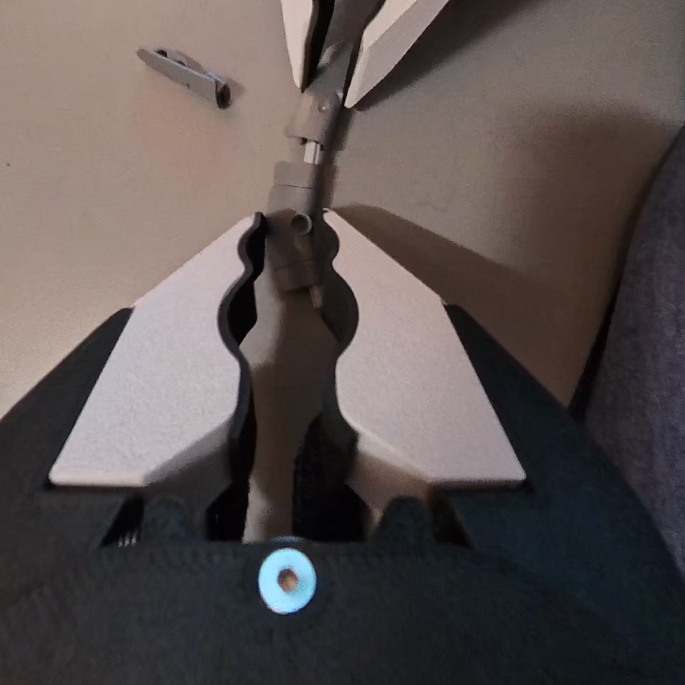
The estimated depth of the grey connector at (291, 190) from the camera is 14.2 centimeters.
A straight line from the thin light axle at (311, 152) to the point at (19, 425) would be 11.5 centimeters long.
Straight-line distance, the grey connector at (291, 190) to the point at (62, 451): 10.3 centimeters.
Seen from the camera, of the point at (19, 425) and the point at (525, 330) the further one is the point at (525, 330).
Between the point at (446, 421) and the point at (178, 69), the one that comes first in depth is the point at (446, 421).
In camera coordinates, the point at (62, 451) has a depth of 6.6 centimeters.
